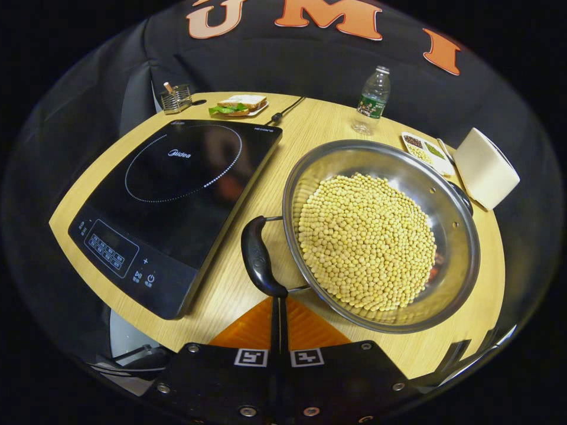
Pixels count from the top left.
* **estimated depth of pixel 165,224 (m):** 0.176
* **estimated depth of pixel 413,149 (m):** 0.359
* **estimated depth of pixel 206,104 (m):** 0.485
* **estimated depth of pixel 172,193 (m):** 0.202
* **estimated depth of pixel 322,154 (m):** 0.239
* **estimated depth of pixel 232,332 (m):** 0.084
